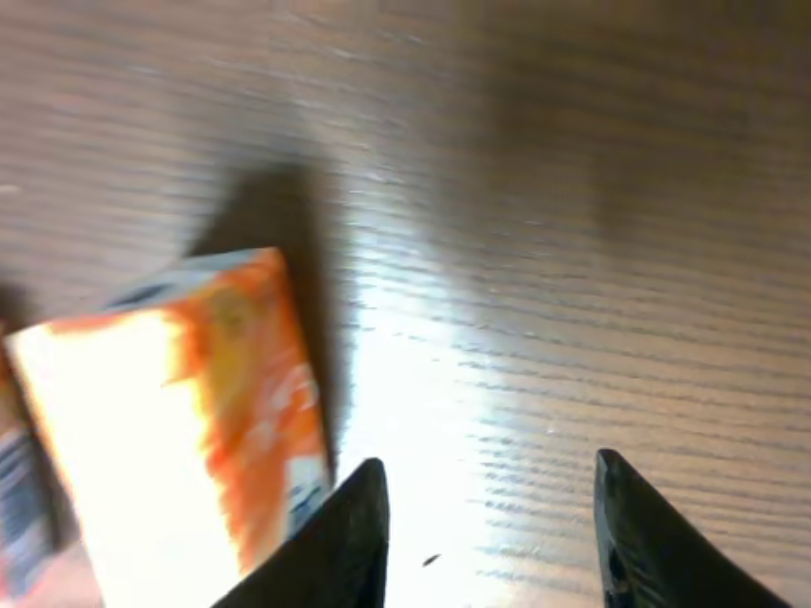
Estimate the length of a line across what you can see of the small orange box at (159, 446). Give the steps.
Real size ~ 5.7 cm
Edge pixels: (62, 484), (316, 387)
Size in the image = sqrt((316 - 62)**2 + (484 - 387)**2) = 272 px
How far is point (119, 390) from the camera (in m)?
0.09
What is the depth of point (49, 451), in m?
0.15
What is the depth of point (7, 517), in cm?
14.0
